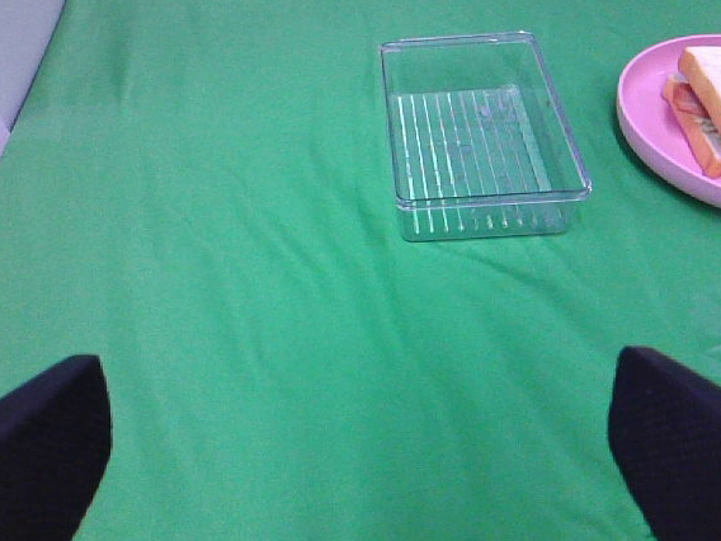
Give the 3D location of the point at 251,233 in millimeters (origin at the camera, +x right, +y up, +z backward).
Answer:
(-81, 28, -469)

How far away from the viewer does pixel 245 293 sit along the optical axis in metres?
0.437

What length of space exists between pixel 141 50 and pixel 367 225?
12.76 inches

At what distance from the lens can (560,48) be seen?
0.588m

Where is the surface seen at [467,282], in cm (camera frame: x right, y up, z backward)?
(7.4, -0.8, -43.5)

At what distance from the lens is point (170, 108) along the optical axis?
1.834 feet

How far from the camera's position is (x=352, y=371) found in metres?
0.399

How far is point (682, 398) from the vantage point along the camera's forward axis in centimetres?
10.0

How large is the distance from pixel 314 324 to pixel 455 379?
98mm

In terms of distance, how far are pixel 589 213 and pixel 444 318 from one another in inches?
5.73

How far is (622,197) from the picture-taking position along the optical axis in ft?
1.564

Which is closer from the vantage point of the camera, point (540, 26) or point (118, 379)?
point (118, 379)

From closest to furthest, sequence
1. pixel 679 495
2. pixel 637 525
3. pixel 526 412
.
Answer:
pixel 679 495, pixel 637 525, pixel 526 412

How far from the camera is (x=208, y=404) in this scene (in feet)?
1.281

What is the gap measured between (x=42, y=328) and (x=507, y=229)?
1.080ft

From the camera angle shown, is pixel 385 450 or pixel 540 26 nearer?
pixel 385 450

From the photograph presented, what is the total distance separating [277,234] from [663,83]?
0.362 meters

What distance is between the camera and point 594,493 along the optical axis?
0.353 metres

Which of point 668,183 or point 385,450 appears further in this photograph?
point 668,183

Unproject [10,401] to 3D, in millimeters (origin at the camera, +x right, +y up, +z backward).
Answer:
(-54, -20, -98)

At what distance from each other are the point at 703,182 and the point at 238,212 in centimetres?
34.2

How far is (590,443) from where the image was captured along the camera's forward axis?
0.368 m

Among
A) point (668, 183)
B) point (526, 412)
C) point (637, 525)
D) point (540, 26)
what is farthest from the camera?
point (540, 26)
